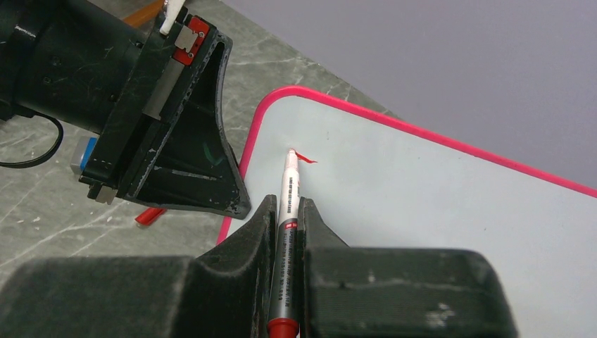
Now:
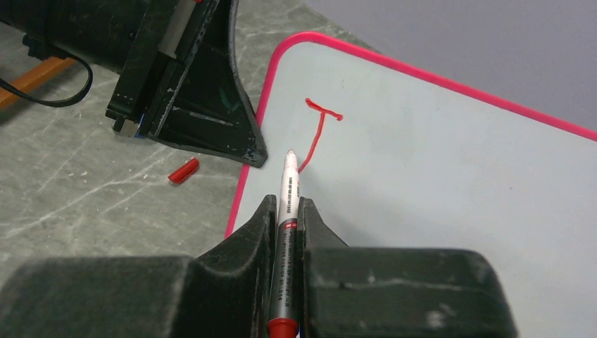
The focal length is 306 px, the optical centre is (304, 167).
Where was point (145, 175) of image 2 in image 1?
[109, 218]
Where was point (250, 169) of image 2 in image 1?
[232, 220]
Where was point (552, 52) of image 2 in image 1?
[506, 87]
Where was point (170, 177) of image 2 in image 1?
[137, 218]
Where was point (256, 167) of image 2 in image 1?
[239, 219]
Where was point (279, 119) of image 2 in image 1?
[261, 171]
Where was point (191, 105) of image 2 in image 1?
[173, 162]
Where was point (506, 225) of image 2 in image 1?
hidden
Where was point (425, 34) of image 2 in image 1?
[392, 67]
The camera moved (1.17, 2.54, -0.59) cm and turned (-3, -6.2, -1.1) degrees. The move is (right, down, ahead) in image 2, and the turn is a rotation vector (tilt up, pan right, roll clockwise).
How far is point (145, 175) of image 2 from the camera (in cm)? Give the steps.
Match in image 1: (109, 218)
Lens distortion: small
Corrected for the turn = (109, 218) rotated by (3, 6.2, 1.1) degrees = (153, 196)
Parallax in y = 196 − 175 = 21 px
Pixels from centre = 196 − 167 = 29 px
Depth = (focal length × move down − pixels from centre × move ahead) ÷ parallax = (306 × 2.54 − 29 × (-0.59)) ÷ 21 = (777.24 − (-17.11)) ÷ 21 = 794.35 ÷ 21 = 37.8 cm
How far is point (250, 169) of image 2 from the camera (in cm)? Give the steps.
Match in image 1: (232, 220)
Lens distortion: small
Corrected for the turn = (232, 220) rotated by (3, 6.2, 1.1) degrees = (266, 202)
Parallax in y = 202 − 169 = 33 px
Pixels from centre = 202 − 167 = 35 px
Depth = (focal length × move down − pixels from centre × move ahead) ÷ parallax = (306 × 2.54 − 35 × (-0.59)) ÷ 33 = (777.24 − (-20.65)) ÷ 33 = 797.89 ÷ 33 = 24.2 cm
